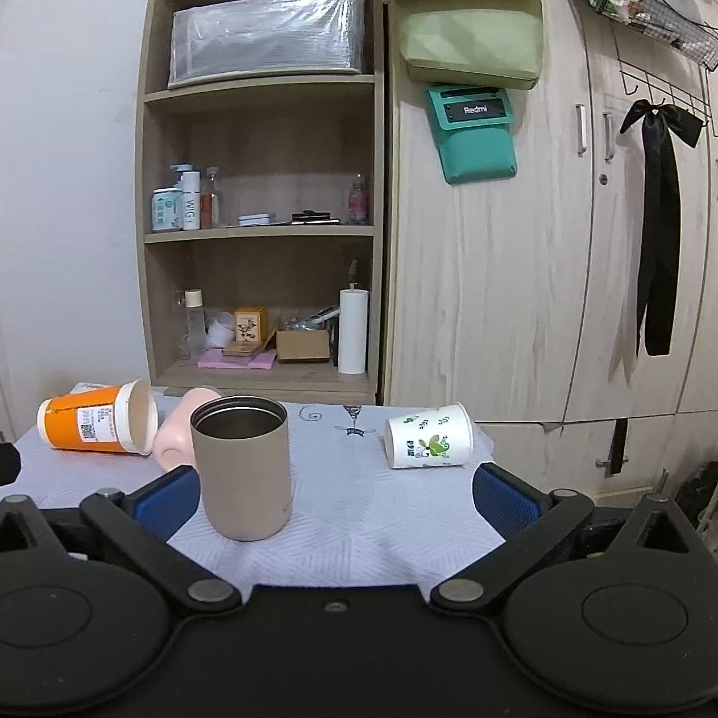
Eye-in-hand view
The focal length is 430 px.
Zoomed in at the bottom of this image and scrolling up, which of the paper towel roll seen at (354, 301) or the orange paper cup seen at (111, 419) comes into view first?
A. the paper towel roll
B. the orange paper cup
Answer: B. the orange paper cup
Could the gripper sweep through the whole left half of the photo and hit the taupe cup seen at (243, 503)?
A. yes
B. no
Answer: A. yes
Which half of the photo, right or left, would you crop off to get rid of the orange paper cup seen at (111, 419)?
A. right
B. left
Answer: B. left
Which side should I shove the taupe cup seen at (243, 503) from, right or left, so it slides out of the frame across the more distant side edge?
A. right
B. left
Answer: B. left
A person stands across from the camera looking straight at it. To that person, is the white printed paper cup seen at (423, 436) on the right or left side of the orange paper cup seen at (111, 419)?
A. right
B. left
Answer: B. left
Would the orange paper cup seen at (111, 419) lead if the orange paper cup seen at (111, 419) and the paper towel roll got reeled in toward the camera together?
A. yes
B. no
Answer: A. yes
